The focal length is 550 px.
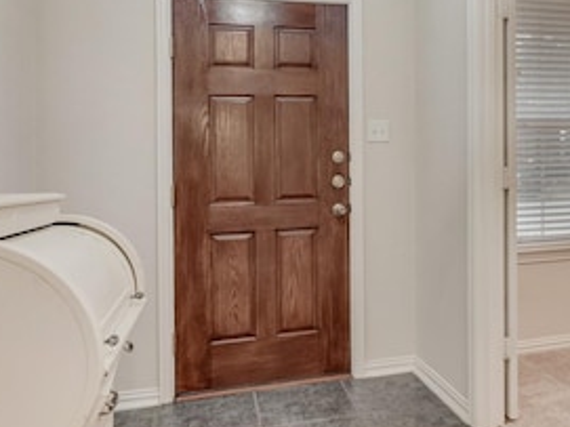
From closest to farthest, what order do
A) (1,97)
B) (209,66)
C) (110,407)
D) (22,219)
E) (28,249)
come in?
1. (28,249)
2. (22,219)
3. (110,407)
4. (1,97)
5. (209,66)

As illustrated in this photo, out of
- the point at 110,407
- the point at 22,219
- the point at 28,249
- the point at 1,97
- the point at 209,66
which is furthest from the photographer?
the point at 209,66

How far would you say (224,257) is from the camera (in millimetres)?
2864

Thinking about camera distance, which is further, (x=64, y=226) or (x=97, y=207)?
(x=97, y=207)

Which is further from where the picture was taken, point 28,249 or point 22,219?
point 22,219

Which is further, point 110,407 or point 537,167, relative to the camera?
point 537,167

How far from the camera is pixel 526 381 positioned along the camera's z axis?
2.70 m

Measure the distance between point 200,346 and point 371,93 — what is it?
5.06ft

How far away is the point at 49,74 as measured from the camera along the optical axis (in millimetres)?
2700

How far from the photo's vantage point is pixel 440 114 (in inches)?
99.7

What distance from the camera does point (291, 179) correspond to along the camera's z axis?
2855 millimetres

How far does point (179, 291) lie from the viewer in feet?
9.33

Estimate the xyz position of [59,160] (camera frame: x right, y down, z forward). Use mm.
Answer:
(-1006, -261, 2741)

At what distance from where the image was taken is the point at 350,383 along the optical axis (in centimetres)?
287

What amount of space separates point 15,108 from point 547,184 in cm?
267

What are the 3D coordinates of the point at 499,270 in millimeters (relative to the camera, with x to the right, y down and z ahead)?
(920, 236, 2234)

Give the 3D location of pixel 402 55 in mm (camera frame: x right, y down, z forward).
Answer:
(654, -862, 2855)

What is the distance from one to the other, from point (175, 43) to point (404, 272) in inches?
65.8

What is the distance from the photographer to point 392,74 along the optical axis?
112 inches

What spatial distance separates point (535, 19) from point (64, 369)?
2.89m

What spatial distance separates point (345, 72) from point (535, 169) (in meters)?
1.23

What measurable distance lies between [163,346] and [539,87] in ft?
7.97

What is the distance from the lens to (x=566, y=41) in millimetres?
2891
